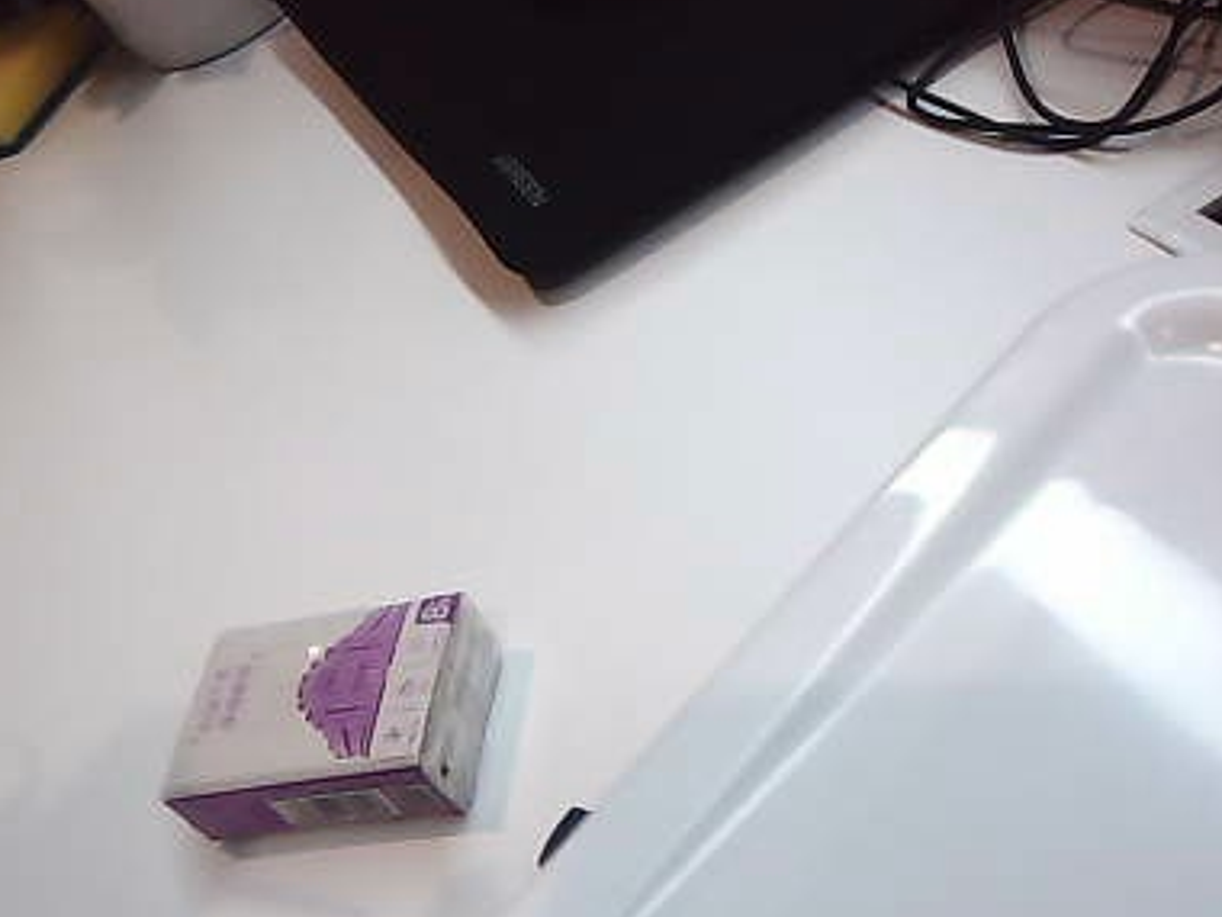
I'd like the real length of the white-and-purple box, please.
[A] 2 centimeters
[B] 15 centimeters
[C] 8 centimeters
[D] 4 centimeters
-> C
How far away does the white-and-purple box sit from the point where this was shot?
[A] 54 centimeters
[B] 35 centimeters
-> B
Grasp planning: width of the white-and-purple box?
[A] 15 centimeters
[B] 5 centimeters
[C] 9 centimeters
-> B
